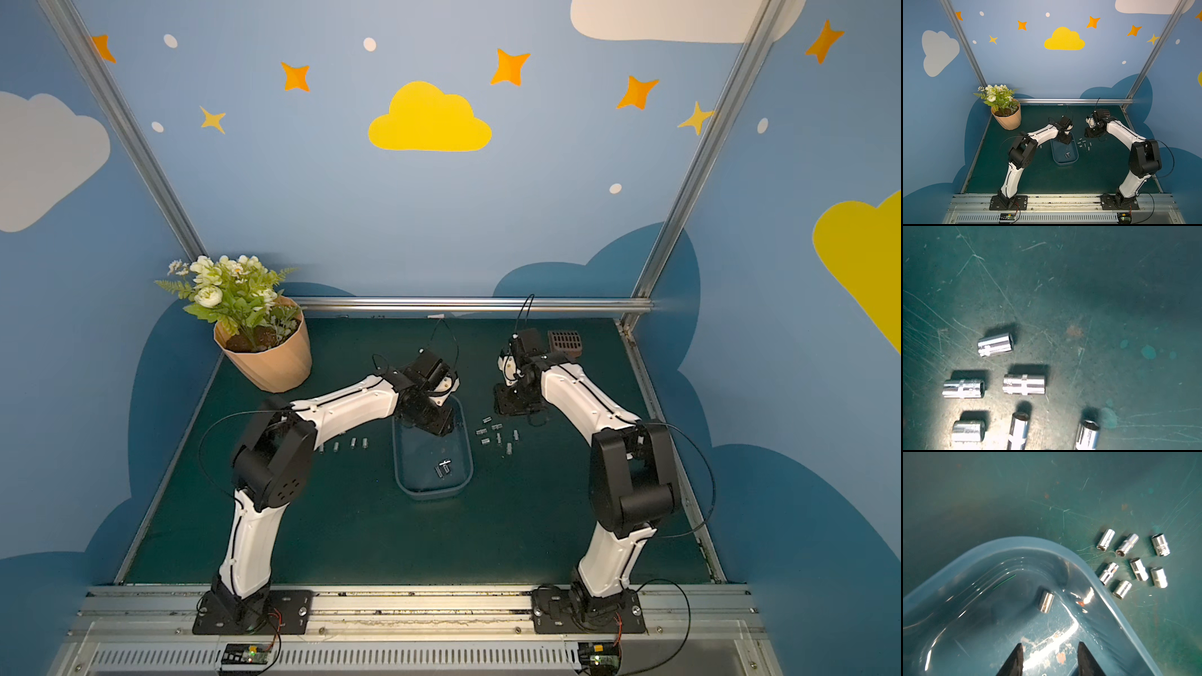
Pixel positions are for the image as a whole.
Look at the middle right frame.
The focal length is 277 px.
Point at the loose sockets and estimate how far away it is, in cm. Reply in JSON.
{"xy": [1024, 385], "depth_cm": 17.0}
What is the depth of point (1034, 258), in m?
0.171
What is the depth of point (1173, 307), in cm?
16.1
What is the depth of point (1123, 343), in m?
0.168
